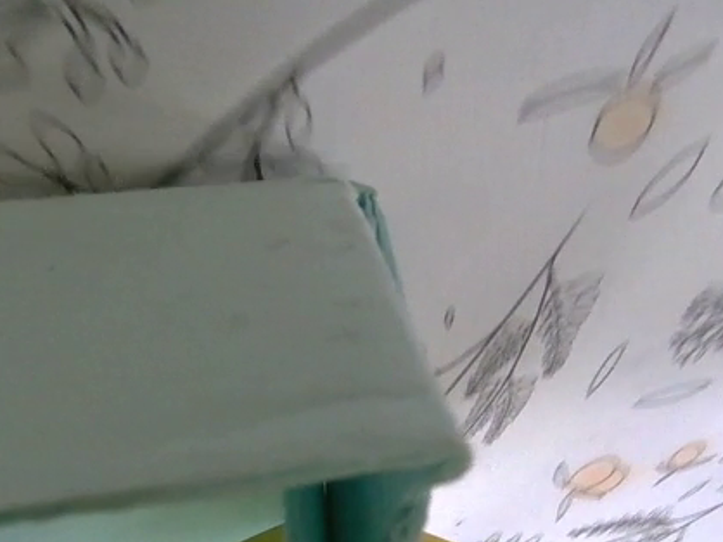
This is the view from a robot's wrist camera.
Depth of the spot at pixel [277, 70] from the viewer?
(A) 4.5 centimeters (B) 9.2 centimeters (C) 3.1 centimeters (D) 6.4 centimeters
D
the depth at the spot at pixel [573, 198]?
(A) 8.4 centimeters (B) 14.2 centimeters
A
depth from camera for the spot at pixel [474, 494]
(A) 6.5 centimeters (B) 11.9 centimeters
B
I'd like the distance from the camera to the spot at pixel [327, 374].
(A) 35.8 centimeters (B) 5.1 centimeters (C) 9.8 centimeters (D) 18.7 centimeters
B
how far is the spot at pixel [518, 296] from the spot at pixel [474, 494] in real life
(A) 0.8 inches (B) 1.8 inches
B
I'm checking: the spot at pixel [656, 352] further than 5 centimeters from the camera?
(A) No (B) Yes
B
